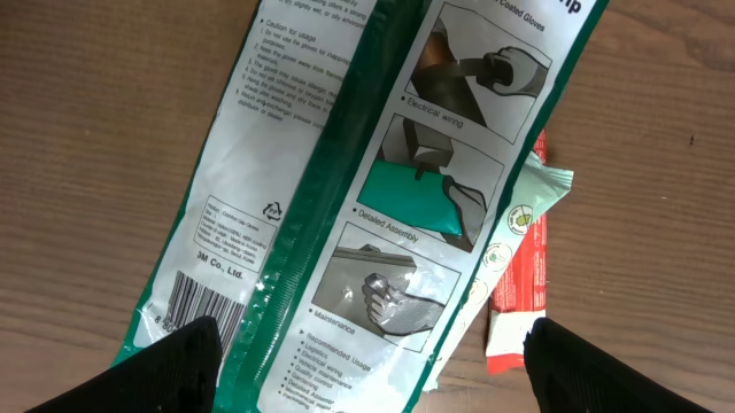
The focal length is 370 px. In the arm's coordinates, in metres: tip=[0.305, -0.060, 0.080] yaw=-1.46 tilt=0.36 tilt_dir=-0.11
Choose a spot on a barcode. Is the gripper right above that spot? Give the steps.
Barcode: pixel (195, 302)
Spot straight below the gripper: (356, 275)
Error right in the image ≈ -0.070 m
Error up in the image ≈ -0.016 m
Image right, in the arm's axes = (cos(yaw), sin(yaw)) = (cos(-1.46), sin(-1.46)) = (0.111, -0.994)
Image up, in the arm's axes = (-sin(yaw), cos(yaw)) = (0.994, 0.111)
Move = error right × image right + error up × image up = -0.070 × (0.111, -0.994) + (-0.016) × (0.994, 0.111) = (-0.024, 0.068) m
Goal = tip + move = (0.305, -0.060) + (-0.024, 0.068) = (0.281, 0.008) m
Length of the move = √((-0.024)² + 0.068²) = 0.072 m
Lined up (within 0.02 m)? 0.072 ≥ 0.02, so no
